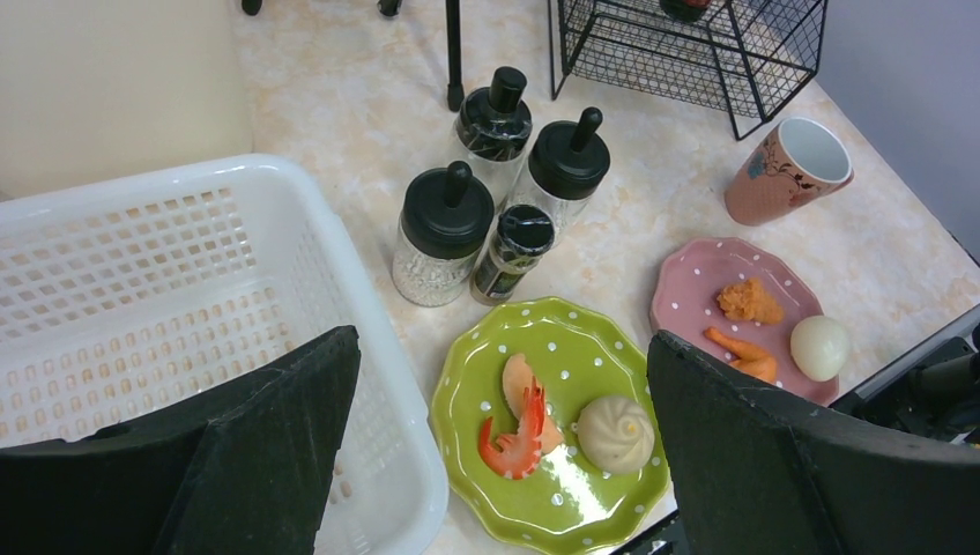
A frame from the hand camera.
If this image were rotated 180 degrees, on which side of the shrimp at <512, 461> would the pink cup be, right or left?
left

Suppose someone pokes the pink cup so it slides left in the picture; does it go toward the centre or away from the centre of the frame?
toward the centre

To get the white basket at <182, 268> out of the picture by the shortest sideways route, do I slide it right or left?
left

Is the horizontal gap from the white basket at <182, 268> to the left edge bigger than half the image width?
no

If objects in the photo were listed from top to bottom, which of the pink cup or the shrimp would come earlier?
the pink cup

